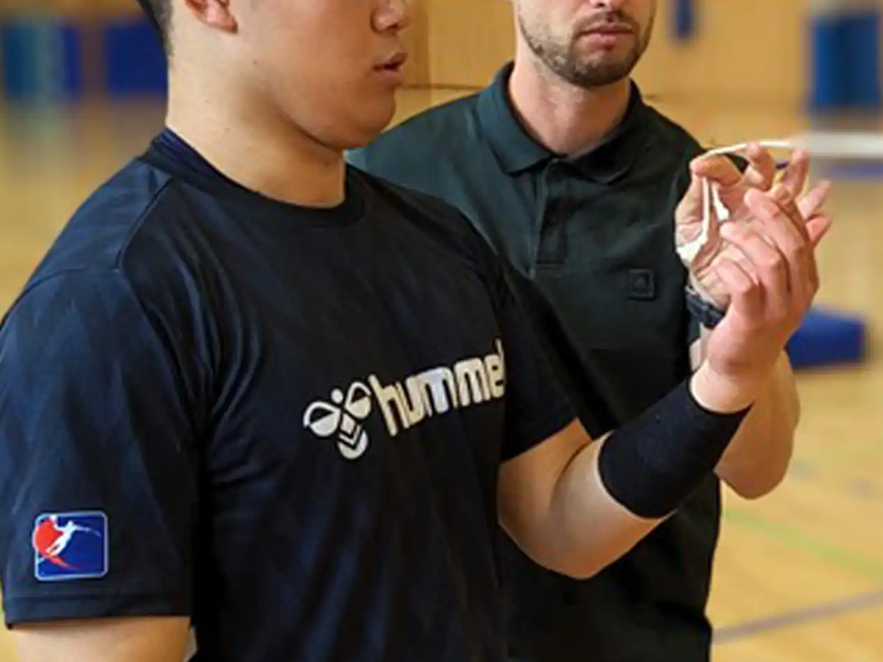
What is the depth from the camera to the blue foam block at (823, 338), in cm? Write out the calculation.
Edge pixels: (789, 343), (867, 343)
Real size across the view ≈ 34.8 cm
Size in pixels = 867 − 789 = 78 px
Focal length ≈ 1660 px
Depth = focal length × real size / size in pixels = 1660 × 34.8 / 78 = 740.6 cm
